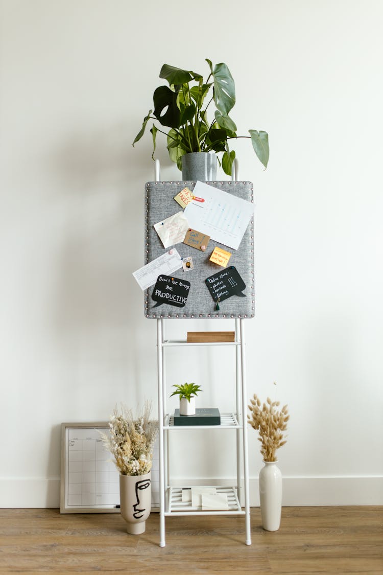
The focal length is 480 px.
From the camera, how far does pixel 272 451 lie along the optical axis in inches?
80.3

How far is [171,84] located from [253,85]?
0.63 metres

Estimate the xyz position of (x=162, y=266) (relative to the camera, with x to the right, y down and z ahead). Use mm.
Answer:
(-115, -84, 1906)

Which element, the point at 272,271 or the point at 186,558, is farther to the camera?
the point at 272,271

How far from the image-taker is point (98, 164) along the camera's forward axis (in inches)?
92.4

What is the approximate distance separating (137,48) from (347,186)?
3.98ft

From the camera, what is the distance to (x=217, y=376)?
90.9 inches

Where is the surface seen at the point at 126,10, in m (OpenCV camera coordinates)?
(-0.31, -1.34, 2.35)

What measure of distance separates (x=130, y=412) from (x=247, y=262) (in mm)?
856

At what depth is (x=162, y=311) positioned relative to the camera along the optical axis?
6.24 feet

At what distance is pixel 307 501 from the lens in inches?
88.7

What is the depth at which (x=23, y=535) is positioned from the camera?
1990mm

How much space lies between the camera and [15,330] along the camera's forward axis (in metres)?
2.33

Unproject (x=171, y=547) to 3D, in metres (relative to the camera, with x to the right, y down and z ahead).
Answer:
(-0.08, 1.01, 1.88)

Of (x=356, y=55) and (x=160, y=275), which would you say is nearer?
(x=160, y=275)

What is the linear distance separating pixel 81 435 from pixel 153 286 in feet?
2.86

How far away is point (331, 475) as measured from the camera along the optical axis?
7.47 feet

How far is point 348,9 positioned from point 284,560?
2.44 meters

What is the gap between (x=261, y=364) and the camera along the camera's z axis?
7.56ft

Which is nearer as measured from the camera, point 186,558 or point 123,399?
point 186,558

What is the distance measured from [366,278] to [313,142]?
0.70 meters
